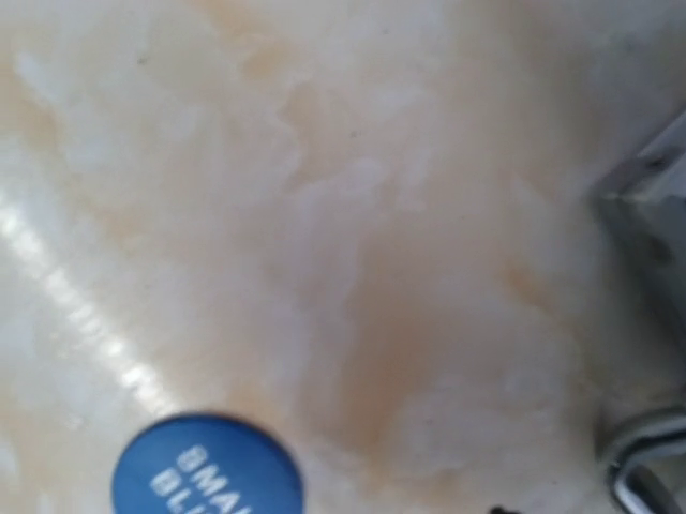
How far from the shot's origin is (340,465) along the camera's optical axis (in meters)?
0.131

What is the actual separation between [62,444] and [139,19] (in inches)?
4.12

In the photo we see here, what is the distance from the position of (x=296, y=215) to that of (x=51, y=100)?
0.206 feet

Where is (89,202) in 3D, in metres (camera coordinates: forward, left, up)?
(0.118, 0.057, 0.012)

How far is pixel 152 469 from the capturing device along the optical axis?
126 millimetres

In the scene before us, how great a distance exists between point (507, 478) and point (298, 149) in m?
0.099

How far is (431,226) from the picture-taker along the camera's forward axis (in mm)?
125

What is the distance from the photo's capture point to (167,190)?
0.119 metres

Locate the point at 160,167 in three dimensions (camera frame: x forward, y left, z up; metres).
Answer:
(0.118, 0.040, 0.020)

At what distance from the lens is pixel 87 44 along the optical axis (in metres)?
0.113

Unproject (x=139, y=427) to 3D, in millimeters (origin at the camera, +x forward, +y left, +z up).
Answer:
(126, 48, -42)

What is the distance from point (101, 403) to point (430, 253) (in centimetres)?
8.7

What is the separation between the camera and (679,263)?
0.352 ft

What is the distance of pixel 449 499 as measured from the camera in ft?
0.440

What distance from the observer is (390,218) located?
124mm

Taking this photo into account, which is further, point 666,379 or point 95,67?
point 666,379

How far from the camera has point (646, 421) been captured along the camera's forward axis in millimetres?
120

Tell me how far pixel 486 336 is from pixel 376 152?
0.051 meters

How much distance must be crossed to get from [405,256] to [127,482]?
3.49 inches
